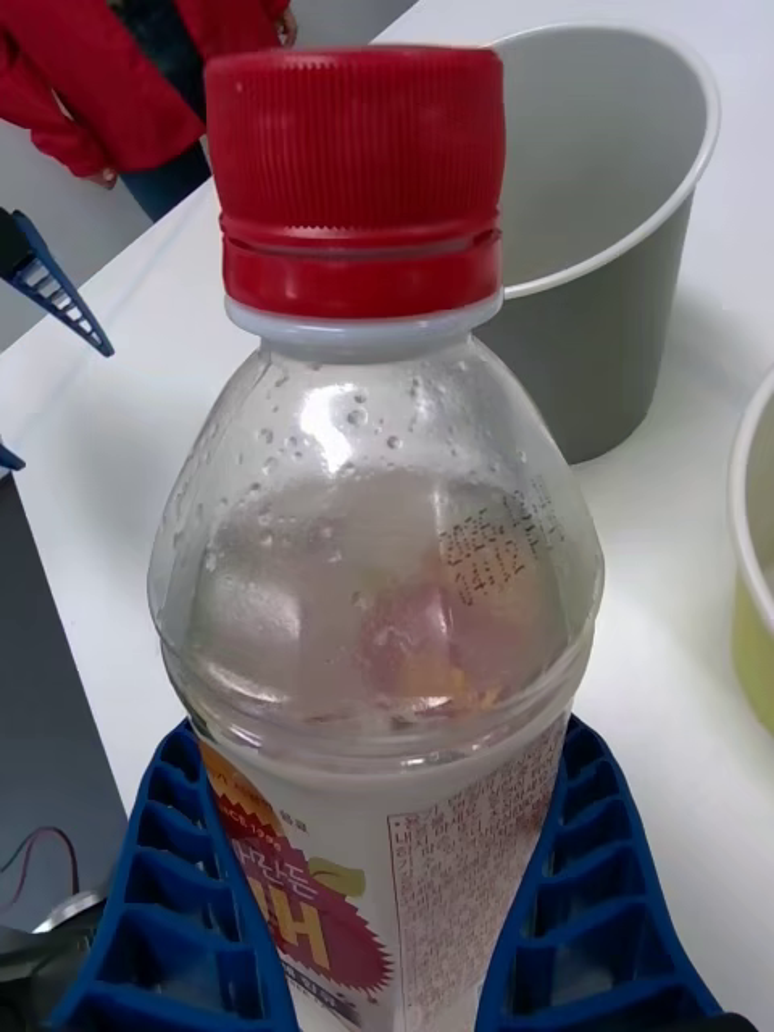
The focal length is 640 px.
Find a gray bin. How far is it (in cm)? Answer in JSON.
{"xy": [621, 291], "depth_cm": 31.6}
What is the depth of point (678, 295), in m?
0.527
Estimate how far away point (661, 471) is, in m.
0.474
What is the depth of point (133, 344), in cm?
74.8
